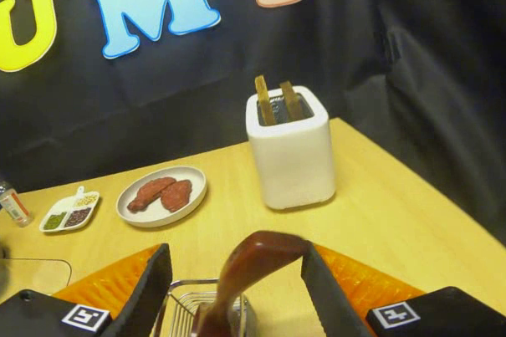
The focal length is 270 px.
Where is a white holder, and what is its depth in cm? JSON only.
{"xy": [290, 145], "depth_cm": 35.4}
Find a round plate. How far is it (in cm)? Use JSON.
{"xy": [150, 218], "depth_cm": 48.5}
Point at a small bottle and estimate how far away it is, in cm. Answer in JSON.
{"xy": [19, 214], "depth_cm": 52.3}
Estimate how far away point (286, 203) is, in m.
0.404
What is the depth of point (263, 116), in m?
0.404
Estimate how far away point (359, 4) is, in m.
0.705
